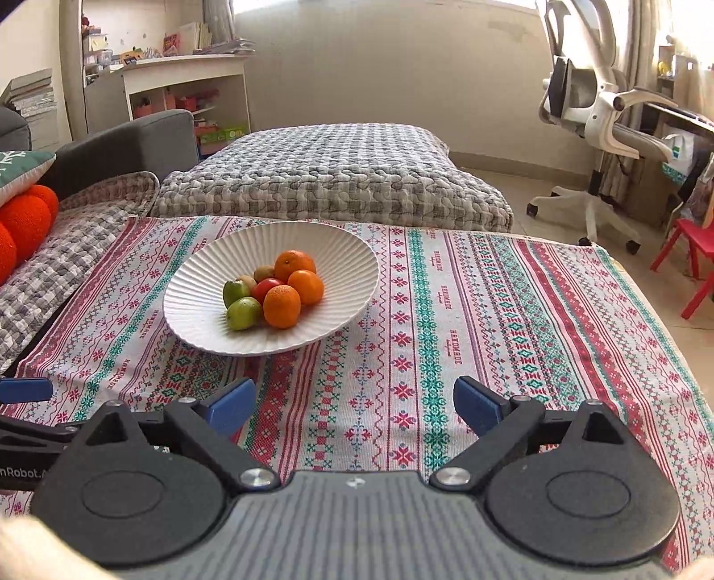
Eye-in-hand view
Give the 3D distance separating the spot at (x=295, y=31) and the spot at (x=265, y=401). -> 2.009 m
Of the spot at (x=265, y=401) and the spot at (x=511, y=317), which has the smaller depth? -> the spot at (x=265, y=401)
From this vantage point, how far off is the spot at (x=508, y=55)? -> 1.328 m
Looking at this photo, what's the depth of the spot at (x=107, y=391)? -> 0.237 m
Which of the spot at (x=295, y=31) and the spot at (x=110, y=162) is at the front, depth-wise? -> the spot at (x=110, y=162)
I want to know how far the spot at (x=201, y=137) is from the camera. -> 1.574 m
What's the distance between the spot at (x=110, y=162) and the spot at (x=107, y=391)? -> 0.528 m
Could you tell me how far apart the spot at (x=201, y=137) and the spot at (x=511, y=317) really are? -> 1.886 m
